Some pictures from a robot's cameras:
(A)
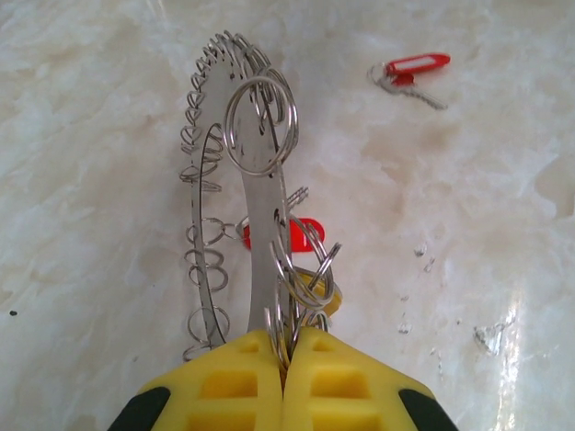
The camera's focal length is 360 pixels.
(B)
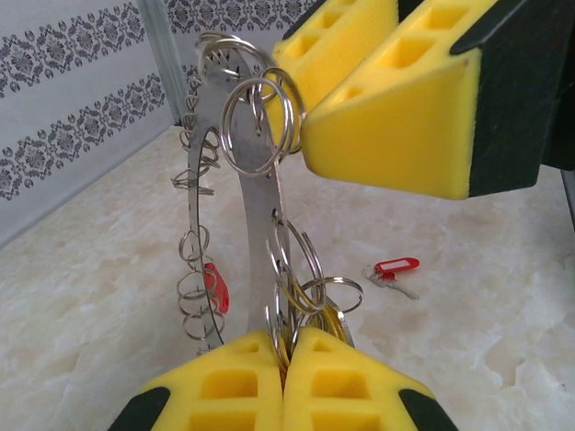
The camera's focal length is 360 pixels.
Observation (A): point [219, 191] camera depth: 242 millimeters.
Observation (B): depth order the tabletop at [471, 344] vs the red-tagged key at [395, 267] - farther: The red-tagged key.
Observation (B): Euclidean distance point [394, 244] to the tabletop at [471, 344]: 142 millimeters.
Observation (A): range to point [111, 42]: 328 millimeters.
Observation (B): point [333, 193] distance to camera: 525 millimeters.
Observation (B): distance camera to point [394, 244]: 432 millimeters.
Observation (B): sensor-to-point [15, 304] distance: 418 millimeters.
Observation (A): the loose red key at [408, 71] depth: 276 millimeters.
